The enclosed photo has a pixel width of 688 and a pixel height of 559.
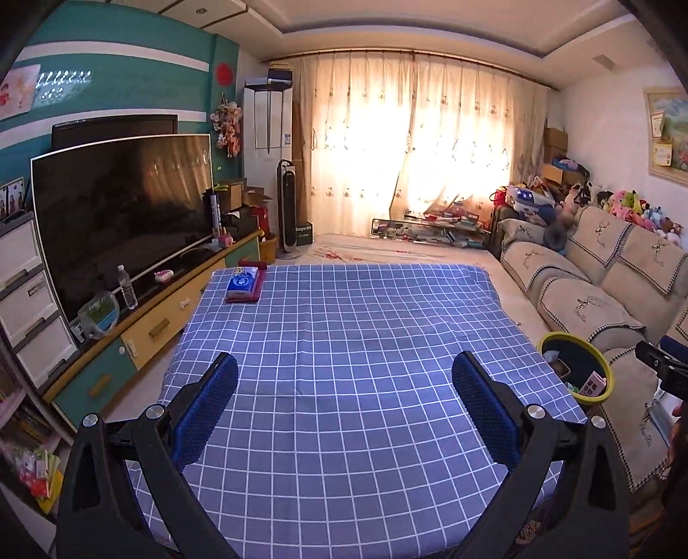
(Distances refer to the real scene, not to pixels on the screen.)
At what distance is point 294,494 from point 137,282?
1.606 metres

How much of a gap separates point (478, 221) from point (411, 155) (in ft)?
3.344

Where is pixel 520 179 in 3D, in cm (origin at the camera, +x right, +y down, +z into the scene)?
(203.4, -118.3, 234.3)

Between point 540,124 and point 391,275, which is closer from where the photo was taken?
point 391,275

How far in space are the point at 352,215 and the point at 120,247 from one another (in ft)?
7.730

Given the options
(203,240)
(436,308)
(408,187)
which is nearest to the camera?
(436,308)

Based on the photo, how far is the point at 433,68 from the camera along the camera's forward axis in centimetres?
201.4

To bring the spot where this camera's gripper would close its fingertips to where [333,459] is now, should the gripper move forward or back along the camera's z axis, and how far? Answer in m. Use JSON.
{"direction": "forward", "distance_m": 0.103}

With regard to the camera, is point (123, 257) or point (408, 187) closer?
point (123, 257)

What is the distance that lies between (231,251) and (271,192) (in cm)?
89.1

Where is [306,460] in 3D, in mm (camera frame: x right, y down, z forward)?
(-36, 184, 230)

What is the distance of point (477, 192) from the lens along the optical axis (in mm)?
2556

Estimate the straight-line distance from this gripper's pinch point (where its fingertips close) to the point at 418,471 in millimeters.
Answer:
199

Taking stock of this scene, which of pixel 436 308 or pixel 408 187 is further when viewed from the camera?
pixel 408 187

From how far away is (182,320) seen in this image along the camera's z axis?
137.1 centimetres

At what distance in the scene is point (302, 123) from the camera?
2551 millimetres

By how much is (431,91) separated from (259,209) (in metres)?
2.198

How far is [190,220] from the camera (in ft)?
5.610

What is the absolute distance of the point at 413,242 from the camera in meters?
2.555

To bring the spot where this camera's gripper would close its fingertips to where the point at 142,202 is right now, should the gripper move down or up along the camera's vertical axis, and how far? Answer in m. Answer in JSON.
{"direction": "up", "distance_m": 0.531}

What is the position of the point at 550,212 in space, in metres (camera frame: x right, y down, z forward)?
(1.927, -0.652, 1.812)

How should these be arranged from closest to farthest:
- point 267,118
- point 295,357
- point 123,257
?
point 295,357, point 123,257, point 267,118

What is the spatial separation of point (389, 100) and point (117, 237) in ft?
9.007

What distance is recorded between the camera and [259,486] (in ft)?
0.644

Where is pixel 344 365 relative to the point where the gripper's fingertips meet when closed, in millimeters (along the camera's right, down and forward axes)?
(5, 81, 233)

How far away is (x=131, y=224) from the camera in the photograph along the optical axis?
1.185 metres

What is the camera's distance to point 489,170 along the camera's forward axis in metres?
2.408
